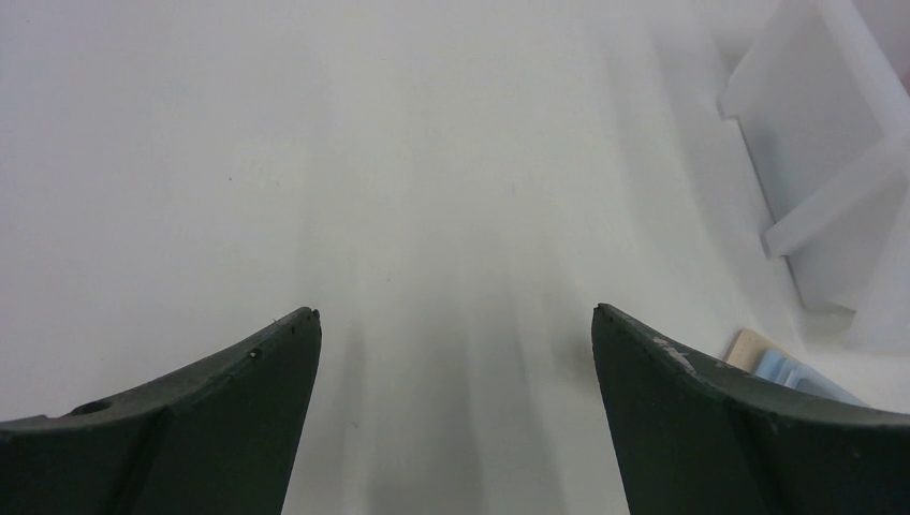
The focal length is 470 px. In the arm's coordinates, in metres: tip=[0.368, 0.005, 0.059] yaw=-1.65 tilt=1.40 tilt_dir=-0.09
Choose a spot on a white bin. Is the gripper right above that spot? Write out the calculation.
White bin: at (817, 99)
Spot straight below the gripper: (456, 363)
Offset right in the picture ≈ 0.158 m
Offset up in the picture ≈ 0.101 m
Picture right, in the arm's axes = (cos(yaw), sin(yaw)) = (cos(-1.65), sin(-1.65)) = (-0.079, -0.997)
Picture up, in the arm's axes = (-sin(yaw), cos(yaw)) = (0.997, -0.079)
Move = offset right × picture right + offset up × picture up = 0.158 × (-0.079, -0.997) + 0.101 × (0.997, -0.079) = (0.088, -0.166) m
Target = tip + move = (0.368, 0.005) + (0.088, -0.166) = (0.456, -0.161) m
Length of the move = √(0.088² + (-0.166)²) = 0.188 m
Lined up (within 0.02 m)? 0.188 ≥ 0.02, so no
